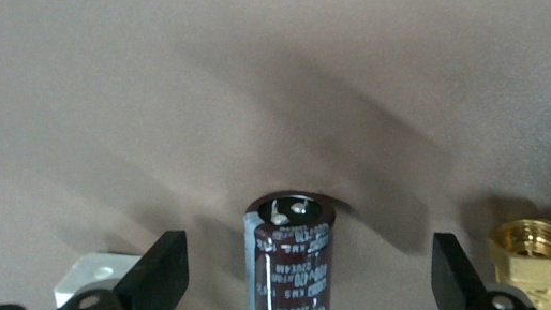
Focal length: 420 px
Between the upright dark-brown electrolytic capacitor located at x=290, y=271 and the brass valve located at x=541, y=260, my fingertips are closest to the upright dark-brown electrolytic capacitor.
